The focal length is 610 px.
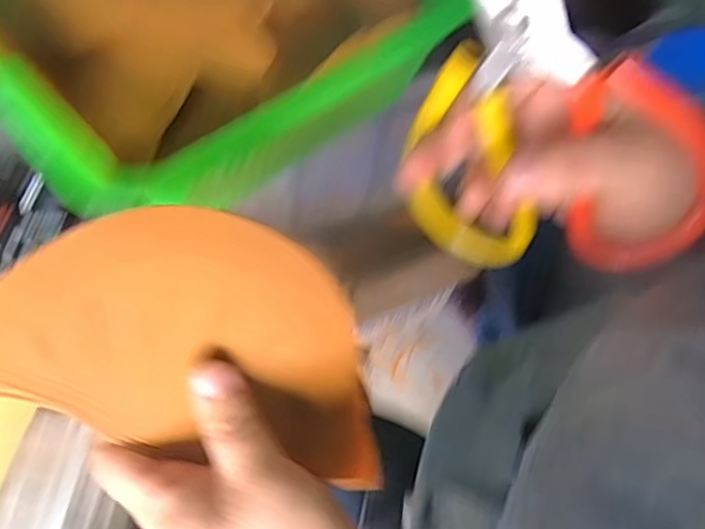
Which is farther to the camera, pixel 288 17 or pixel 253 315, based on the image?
pixel 288 17

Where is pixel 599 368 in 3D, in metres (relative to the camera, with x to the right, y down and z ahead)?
(0.100, 0.042, 0.250)

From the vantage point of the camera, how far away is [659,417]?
0.682ft

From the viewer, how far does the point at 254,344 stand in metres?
0.252

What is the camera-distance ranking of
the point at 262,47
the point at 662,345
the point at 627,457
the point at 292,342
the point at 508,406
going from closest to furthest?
the point at 627,457 → the point at 662,345 → the point at 292,342 → the point at 508,406 → the point at 262,47

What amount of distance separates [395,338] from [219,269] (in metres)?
0.686

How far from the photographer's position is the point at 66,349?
0.714 feet

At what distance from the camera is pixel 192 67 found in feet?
1.222

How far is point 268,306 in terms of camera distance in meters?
0.253

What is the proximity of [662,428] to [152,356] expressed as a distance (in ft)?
0.589

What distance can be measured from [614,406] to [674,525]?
56 millimetres

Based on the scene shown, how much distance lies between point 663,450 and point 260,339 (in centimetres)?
15.1

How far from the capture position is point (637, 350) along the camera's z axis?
0.236 metres

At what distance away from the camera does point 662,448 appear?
19.7cm

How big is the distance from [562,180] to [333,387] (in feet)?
0.419

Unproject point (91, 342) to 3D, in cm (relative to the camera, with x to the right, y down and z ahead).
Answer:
(-9.6, 2.9, 21.9)

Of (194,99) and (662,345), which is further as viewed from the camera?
(194,99)

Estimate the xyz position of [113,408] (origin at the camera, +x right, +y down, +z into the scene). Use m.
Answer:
(-0.090, 0.054, 0.224)

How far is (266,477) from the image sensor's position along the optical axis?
0.225 m

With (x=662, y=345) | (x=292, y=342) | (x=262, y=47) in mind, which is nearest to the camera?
(x=662, y=345)

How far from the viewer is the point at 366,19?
18.08 inches

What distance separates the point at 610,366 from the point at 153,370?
0.177 meters
